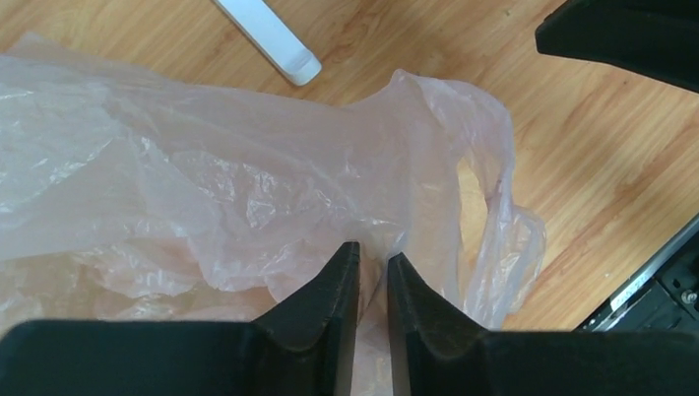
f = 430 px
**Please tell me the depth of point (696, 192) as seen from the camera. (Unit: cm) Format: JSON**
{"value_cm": 40.9}

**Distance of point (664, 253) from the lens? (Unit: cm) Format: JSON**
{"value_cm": 41.4}

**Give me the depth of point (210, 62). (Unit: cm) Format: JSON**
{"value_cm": 40.3}

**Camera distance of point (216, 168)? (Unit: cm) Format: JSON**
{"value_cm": 18.4}

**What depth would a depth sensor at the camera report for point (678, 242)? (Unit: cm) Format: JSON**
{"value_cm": 41.3}

